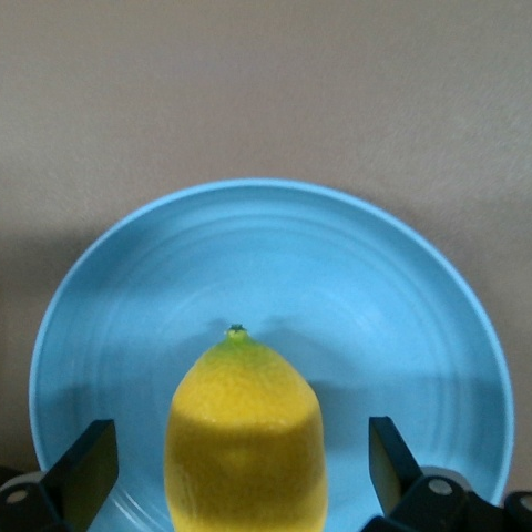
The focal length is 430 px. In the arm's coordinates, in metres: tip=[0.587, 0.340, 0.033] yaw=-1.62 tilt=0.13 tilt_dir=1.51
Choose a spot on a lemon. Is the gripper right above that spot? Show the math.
Lemon: at (243, 453)
Spot straight below the gripper: (243, 423)
Error right in the picture ≈ 0.005 m
Error up in the picture ≈ 0.002 m
Picture right, in the arm's axes = (cos(yaw), sin(yaw)) = (cos(-1.62), sin(-1.62)) = (-0.049, -0.999)
Picture up, in the arm's axes = (-sin(yaw), cos(yaw)) = (0.999, -0.049)
Move = error right · picture right + error up · picture up = 0.005 · (-0.049, -0.999) + 0.002 · (0.999, -0.049) = (0.002, -0.005) m
New position = tip + move = (0.587, 0.340) + (0.002, -0.005) = (0.589, 0.335) m
Length of the move = √(0.002² + (-0.005)²) = 0.005 m
Lined up (within 0.02 m)? 0.005 < 0.02, so yes
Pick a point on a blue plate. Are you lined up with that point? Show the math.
Blue plate: at (327, 277)
Spot straight below the gripper: (243, 423)
Error right in the picture ≈ 0.031 m
Error up in the picture ≈ 0.054 m
Picture right, in the arm's axes = (cos(yaw), sin(yaw)) = (cos(-1.62), sin(-1.62)) = (-0.049, -0.999)
Picture up, in the arm's axes = (-sin(yaw), cos(yaw)) = (0.999, -0.049)
Move = error right · picture right + error up · picture up = 0.031 · (-0.049, -0.999) + 0.054 · (0.999, -0.049) = (0.052, -0.034) m
New position = tip + move = (0.587, 0.340) + (0.052, -0.034) = (0.639, 0.306) m
Length of the move = √(0.052² + (-0.034)²) = 0.062 m
Lined up (within 0.02 m)? 0.062 ≥ 0.02, so no
